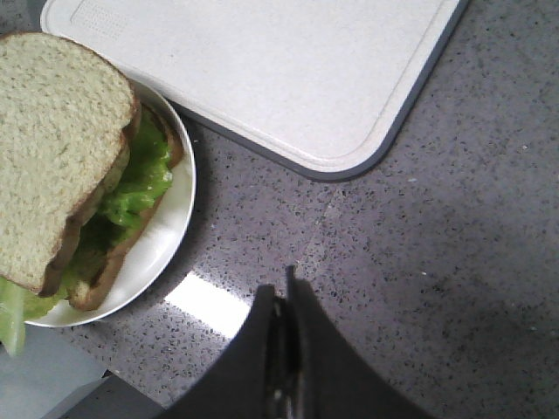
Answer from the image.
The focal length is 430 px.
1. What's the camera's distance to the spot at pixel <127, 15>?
Approx. 34.3 cm
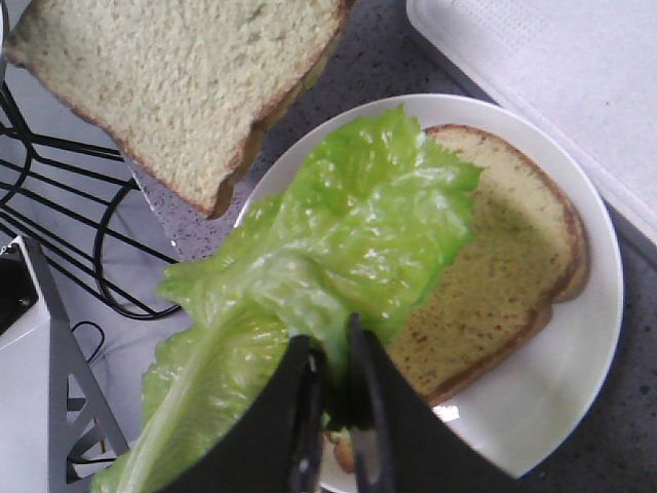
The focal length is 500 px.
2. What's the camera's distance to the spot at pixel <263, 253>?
Approx. 13.5 cm
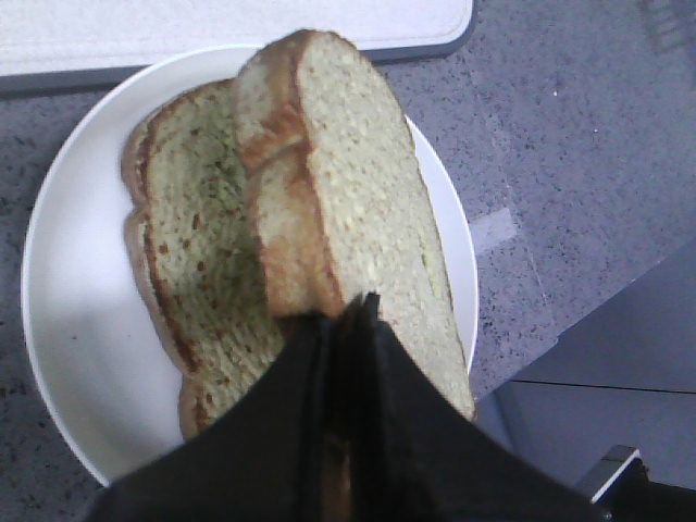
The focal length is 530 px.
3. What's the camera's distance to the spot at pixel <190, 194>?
Approx. 16.9 cm
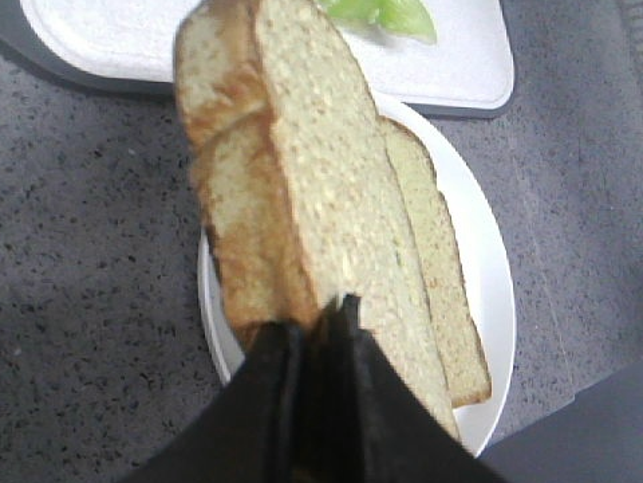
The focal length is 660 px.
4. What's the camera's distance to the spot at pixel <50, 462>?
Approx. 21.3 cm
